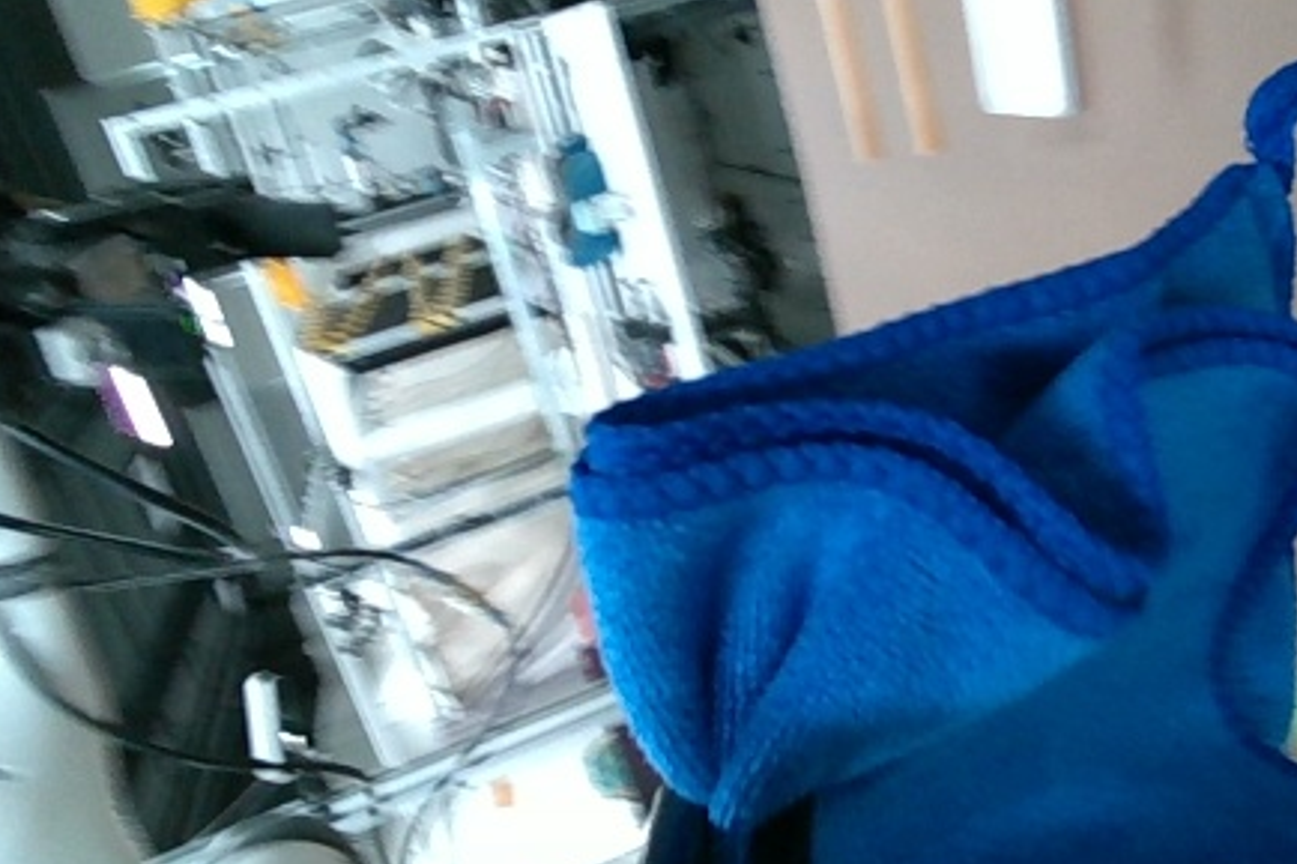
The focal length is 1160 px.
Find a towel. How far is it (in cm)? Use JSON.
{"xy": [939, 572], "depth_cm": 13.4}
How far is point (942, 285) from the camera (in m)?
1.06
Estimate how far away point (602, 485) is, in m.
0.13
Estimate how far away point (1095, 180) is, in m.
0.77
